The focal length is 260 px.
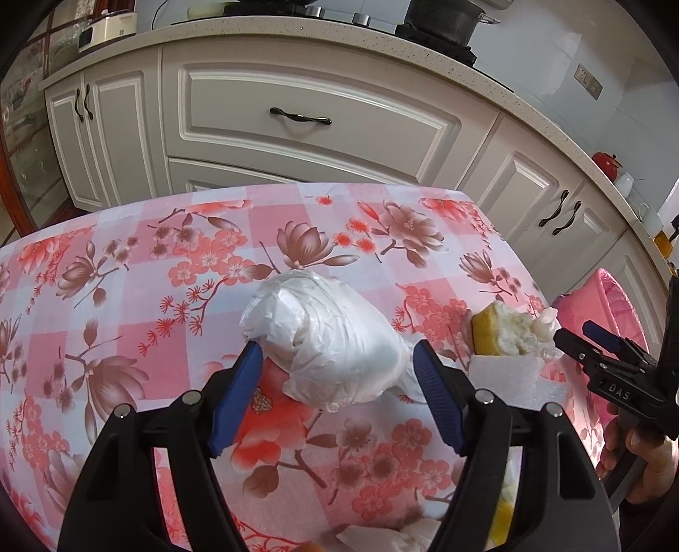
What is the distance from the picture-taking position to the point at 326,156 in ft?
1.73

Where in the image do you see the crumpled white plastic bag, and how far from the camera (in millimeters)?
[335,344], 110 millimeters

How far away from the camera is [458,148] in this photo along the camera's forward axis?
449 millimetres

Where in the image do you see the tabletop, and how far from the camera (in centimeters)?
(127,297), 15.3 centimeters

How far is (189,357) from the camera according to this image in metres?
0.14

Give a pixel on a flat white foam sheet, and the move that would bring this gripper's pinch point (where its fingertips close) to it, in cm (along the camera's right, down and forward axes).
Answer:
(509,378), offset (9.8, 2.2, -1.2)

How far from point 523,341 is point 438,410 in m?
0.15

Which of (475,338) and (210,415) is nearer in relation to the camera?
(210,415)

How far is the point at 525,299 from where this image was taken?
0.26 metres

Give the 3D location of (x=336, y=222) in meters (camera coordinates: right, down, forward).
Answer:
(-0.001, -0.056, 0.254)

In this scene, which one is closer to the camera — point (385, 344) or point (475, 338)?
point (385, 344)

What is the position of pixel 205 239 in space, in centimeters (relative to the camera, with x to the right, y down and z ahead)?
(-11.4, -3.4, 20.3)

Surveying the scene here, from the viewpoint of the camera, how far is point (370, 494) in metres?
0.12

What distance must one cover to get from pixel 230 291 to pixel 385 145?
0.45 meters

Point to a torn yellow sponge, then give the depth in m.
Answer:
(501, 327), 0.184 m

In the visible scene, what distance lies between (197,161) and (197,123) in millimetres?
112

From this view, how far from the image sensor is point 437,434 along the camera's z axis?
14.9cm

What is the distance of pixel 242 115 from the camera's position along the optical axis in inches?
18.15

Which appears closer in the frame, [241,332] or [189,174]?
[241,332]

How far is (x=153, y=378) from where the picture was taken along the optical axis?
0.13 meters

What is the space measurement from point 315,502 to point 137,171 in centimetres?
91.1
